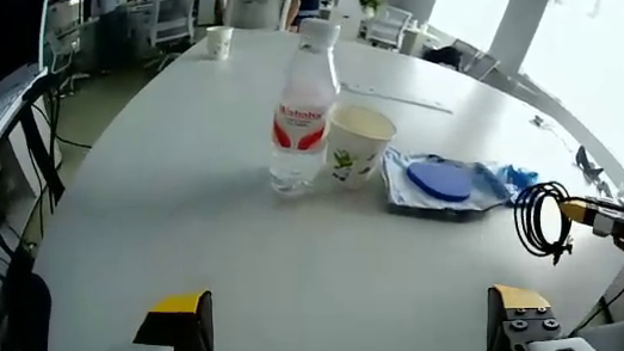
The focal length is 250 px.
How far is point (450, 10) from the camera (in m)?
2.951
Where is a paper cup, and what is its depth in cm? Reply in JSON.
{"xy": [217, 35], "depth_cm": 48.6}
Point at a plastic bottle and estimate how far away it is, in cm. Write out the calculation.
Location: (310, 91)
Edge pixels: (279, 102), (327, 112)
Apparent span = √((327 - 279)² + (112 - 102)²) = 49 px
Physical span ≈ 4.1 cm
Distance from the camera = focal length · physical span / apparent span = 250 · 4.1 / 49 = 20.9 cm
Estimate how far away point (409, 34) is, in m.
2.846
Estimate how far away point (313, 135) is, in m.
0.218
